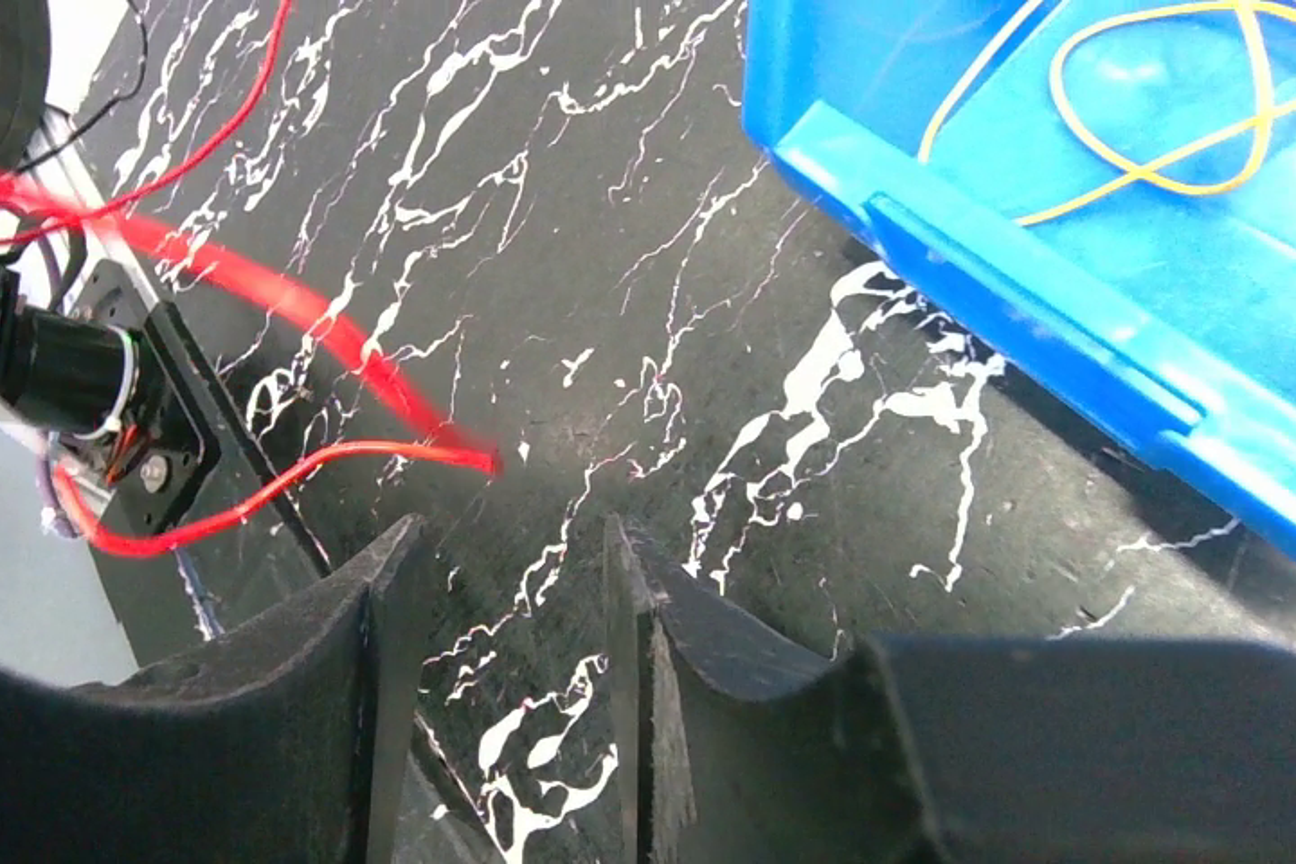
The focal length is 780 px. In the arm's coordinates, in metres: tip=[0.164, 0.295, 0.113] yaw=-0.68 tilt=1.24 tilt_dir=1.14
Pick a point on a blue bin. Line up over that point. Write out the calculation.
Blue bin: pixel (1197, 387)
Going straight down, the gripper lands at: (721, 576)
Gap right in the picture ≈ 0.110 m
Gap up in the picture ≈ 0.018 m
Picture right, in the arm's axes = (cos(yaw), sin(yaw)) = (cos(-0.68), sin(-0.68)) = (0.778, -0.629)
Picture up, in the arm's axes = (-sin(yaw), cos(yaw)) = (0.629, 0.778)
Move = gap right × picture right + gap up × picture up = 0.110 × (0.778, -0.629) + 0.018 × (0.629, 0.778) = (0.097, -0.055) m
New position = tip + move = (0.164, 0.295) + (0.097, -0.055) = (0.261, 0.240) m
Length of the move = √(0.097² + (-0.055)²) = 0.112 m
Lined up before the move (within 0.02 m)? 0.112 ≥ 0.02, so no
